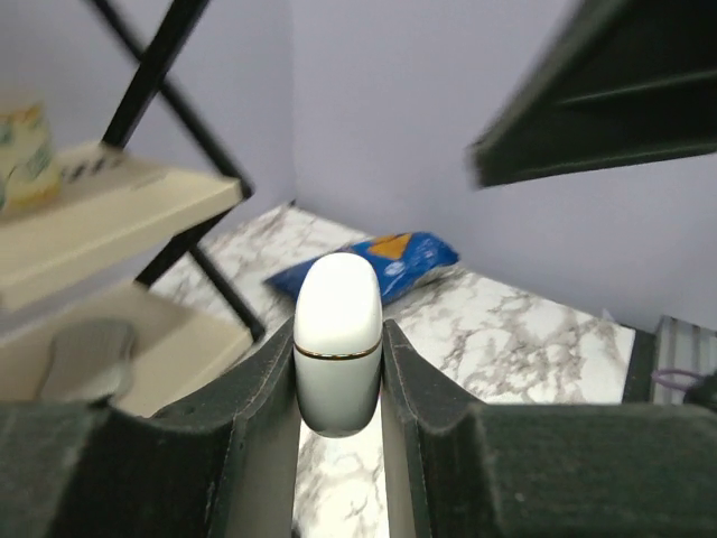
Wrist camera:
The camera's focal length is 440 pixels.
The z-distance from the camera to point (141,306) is 60.3cm.
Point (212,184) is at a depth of 45.1cm.
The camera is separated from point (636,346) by 62.9cm.
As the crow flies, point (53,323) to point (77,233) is 27.9cm.
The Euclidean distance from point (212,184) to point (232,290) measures 17.5cm.
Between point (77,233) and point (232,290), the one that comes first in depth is point (77,233).
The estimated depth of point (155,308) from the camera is 59.9cm.
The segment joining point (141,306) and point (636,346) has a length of 70.6cm.
